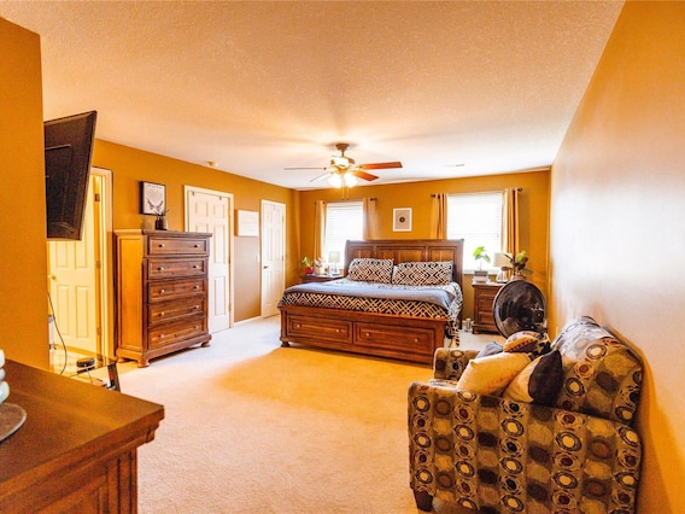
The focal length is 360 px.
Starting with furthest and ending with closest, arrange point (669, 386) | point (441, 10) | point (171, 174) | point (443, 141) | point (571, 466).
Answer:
1. point (171, 174)
2. point (443, 141)
3. point (441, 10)
4. point (571, 466)
5. point (669, 386)

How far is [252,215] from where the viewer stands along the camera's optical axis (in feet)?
19.4

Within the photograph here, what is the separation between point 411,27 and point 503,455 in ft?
6.73

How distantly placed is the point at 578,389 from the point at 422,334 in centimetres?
235

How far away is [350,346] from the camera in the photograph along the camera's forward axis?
164 inches

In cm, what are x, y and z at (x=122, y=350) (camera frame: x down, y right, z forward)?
(100, -237, 380)

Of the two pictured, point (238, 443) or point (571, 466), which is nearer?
point (571, 466)

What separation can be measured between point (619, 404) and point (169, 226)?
4570 millimetres

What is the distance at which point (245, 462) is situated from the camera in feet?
6.78

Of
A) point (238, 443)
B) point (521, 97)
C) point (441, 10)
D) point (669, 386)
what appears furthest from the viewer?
point (521, 97)

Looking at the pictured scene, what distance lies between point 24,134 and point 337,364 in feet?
10.2

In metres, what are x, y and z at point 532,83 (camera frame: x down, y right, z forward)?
(-1.18, 1.29, 2.51)

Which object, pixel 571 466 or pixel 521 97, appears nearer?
pixel 571 466

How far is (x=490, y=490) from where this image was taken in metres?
1.61

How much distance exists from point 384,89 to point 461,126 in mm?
1128

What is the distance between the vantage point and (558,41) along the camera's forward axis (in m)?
2.00

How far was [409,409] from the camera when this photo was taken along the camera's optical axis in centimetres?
175

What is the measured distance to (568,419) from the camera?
1456 millimetres

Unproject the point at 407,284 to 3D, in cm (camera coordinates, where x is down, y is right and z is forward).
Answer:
(40, 95, 542)

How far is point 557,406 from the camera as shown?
5.08 feet

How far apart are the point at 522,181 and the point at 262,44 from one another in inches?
186

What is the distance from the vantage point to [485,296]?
520 centimetres
